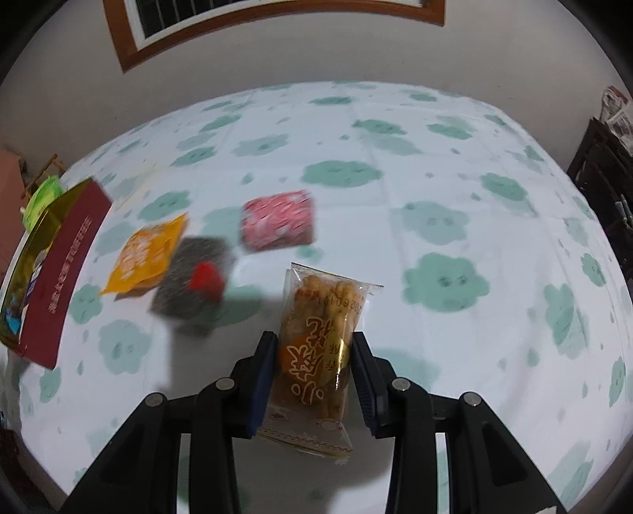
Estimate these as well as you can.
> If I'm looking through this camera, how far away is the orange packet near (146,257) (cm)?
About 14.9 centimeters.
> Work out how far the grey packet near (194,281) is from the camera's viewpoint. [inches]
About 5.0 inches.
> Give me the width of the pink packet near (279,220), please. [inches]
About 1.9 inches.
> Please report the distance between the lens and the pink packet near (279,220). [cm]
About 14.9 centimeters.
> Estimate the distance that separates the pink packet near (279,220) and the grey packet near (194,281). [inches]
About 2.5 inches.
